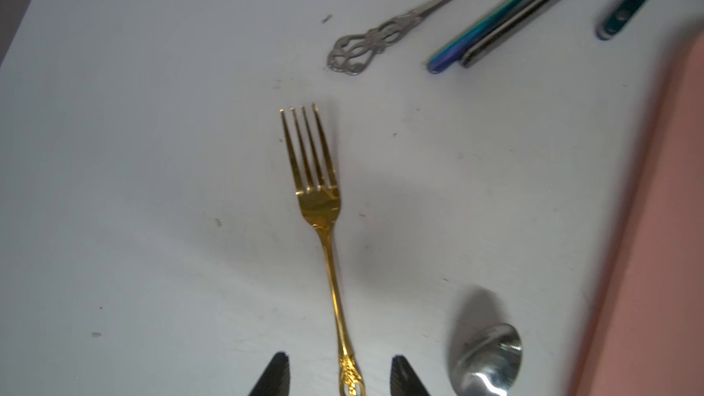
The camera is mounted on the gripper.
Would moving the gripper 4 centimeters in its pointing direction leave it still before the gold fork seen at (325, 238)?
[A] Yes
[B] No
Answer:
[A] Yes
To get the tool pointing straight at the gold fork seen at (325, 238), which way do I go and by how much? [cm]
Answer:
left by 1.1 centimeters / up by 0.2 centimeters
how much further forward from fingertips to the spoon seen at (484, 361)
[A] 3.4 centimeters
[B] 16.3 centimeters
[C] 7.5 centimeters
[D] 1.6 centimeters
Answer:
[A] 3.4 centimeters
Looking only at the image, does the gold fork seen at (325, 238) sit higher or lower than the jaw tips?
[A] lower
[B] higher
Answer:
[B] higher
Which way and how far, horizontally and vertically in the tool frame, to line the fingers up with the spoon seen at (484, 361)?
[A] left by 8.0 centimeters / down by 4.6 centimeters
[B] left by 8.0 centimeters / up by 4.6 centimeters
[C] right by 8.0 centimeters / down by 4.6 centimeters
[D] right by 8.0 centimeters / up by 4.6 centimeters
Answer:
[C] right by 8.0 centimeters / down by 4.6 centimeters
